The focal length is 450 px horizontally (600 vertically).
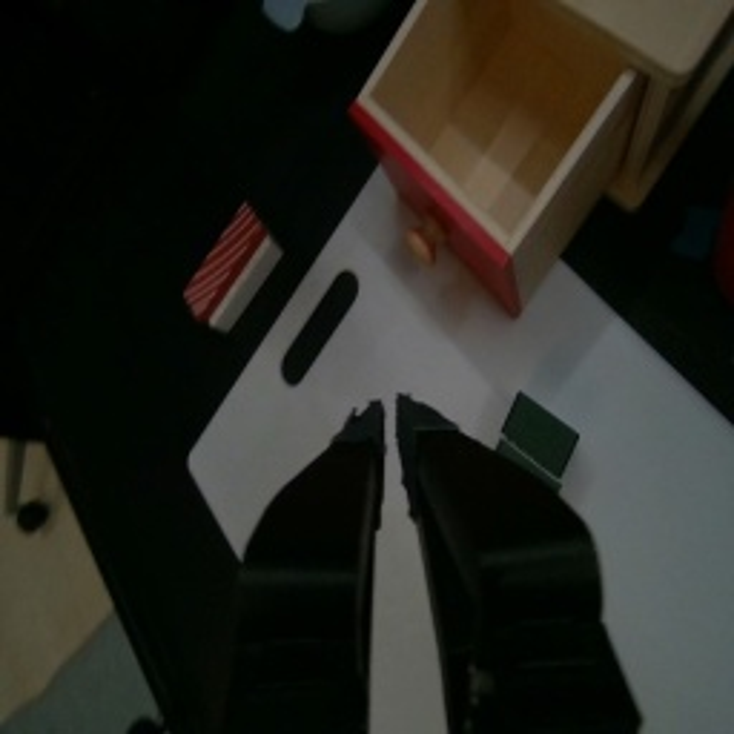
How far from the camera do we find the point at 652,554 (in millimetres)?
251

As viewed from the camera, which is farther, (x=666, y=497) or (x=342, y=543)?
(x=666, y=497)

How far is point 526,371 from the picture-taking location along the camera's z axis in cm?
29.5

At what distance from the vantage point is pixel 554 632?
71 millimetres

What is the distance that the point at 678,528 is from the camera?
249 mm

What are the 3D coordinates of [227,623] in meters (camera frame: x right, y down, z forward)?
(-0.113, 0.152, 0.354)

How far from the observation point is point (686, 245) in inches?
10.61

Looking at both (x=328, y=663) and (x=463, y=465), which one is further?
(x=463, y=465)

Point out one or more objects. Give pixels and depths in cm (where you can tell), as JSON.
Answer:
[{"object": "drawer", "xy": [503, 130]}, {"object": "board", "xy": [273, 434], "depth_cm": 36.5}]

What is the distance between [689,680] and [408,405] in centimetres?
22.3

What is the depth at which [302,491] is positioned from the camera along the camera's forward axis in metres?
0.09

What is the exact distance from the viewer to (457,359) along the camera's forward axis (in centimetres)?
31.5

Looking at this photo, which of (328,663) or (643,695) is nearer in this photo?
(328,663)

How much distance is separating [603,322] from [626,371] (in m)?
0.03

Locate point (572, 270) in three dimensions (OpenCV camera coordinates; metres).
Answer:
(0.133, -0.048, 0.293)

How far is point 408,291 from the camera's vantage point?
1.112 ft

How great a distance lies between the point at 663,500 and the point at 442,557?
207mm

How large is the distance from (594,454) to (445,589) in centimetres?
20.1
